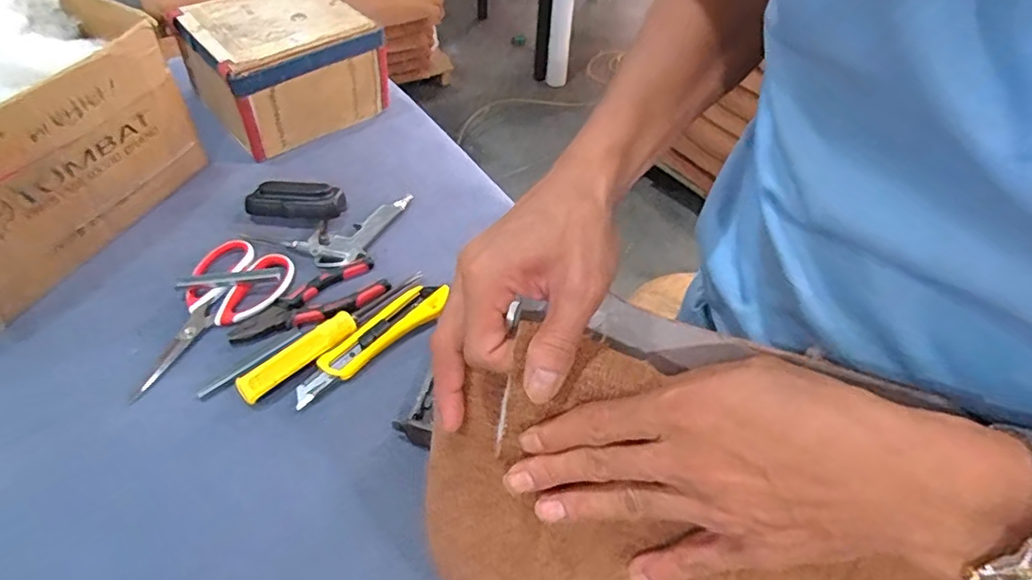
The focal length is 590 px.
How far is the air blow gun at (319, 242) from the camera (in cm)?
64.7
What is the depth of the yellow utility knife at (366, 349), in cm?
53.9
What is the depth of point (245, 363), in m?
0.533
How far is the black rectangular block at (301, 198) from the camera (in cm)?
66.7
